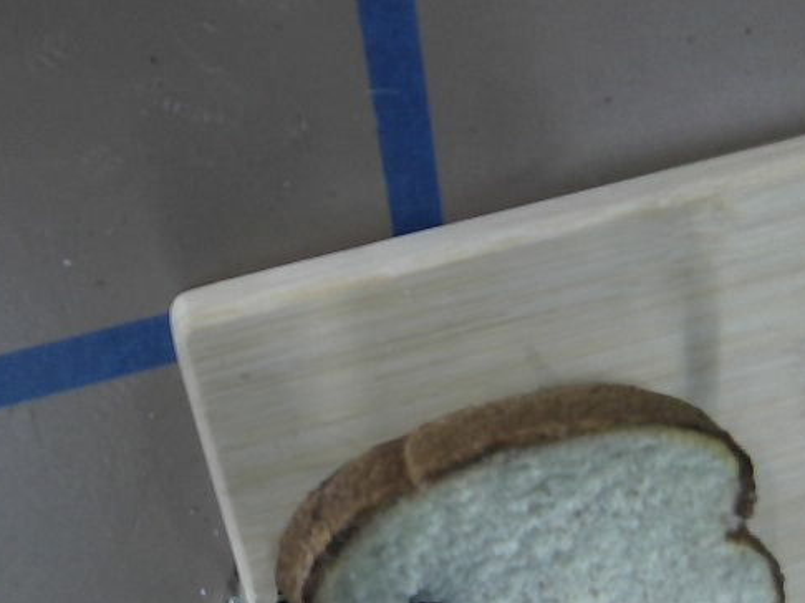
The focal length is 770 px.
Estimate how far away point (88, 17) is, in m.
0.121
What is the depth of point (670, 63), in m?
0.139
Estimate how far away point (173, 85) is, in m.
0.127
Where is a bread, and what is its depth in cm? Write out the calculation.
Location: (570, 517)
Edges: (277, 580), (779, 571)
Apparent size = sqrt((779 - 277)**2 + (580 - 571)**2) = 502 px
Actual size ~ 9.8 cm
Depth = focal length * actual size / apparent size = 770 * 9.8 / 502 = 15.0 cm
